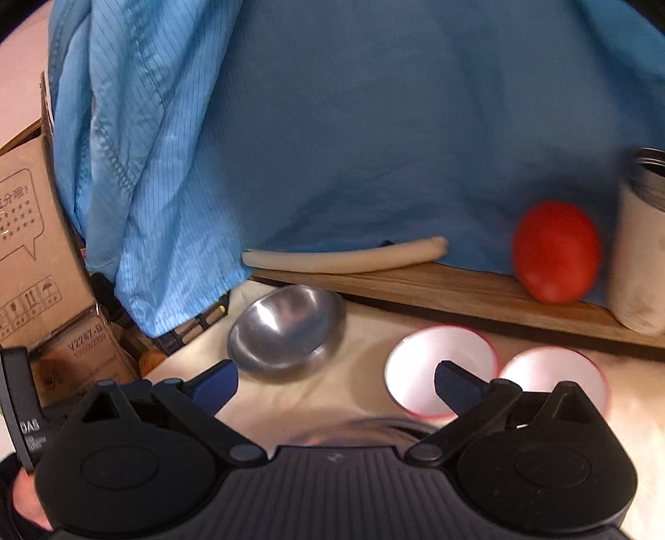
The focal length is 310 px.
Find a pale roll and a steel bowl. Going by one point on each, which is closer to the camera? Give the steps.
Pale roll: at (345, 258), depth ≈ 28.5 cm
Steel bowl: at (287, 328), depth ≈ 32.2 cm
Comparison: 28.5 < 32.2
Answer: pale roll
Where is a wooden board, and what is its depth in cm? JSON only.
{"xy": [437, 287], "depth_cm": 24.0}
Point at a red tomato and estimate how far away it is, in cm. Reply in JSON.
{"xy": [555, 251], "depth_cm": 15.7}
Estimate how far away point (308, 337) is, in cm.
30.5
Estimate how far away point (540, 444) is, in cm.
5.0
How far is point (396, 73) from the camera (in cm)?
19.6
